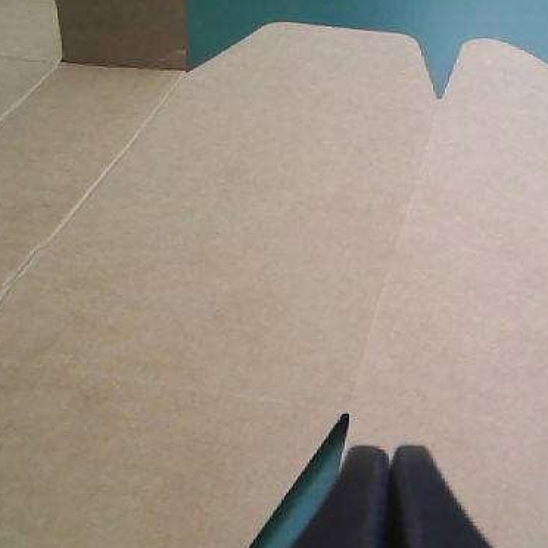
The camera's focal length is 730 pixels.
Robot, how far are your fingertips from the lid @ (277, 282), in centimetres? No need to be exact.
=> Approximately 26 centimetres
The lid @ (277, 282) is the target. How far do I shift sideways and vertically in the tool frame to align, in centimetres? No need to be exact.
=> 5 centimetres to the left, 5 centimetres down
